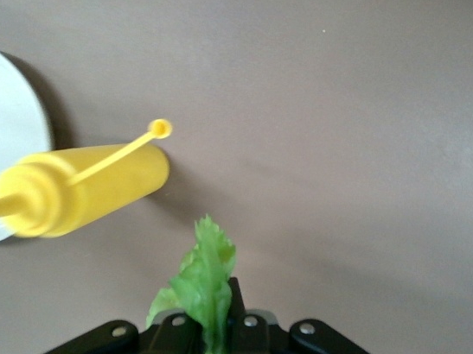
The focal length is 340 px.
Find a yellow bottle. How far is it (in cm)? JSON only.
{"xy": [54, 192], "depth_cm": 16.3}
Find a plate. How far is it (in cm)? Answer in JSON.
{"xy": [7, 127], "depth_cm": 31.3}
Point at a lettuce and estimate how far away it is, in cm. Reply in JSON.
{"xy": [201, 290], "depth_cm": 12.6}
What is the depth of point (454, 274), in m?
0.287
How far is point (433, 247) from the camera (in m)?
0.286
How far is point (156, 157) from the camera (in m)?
0.287
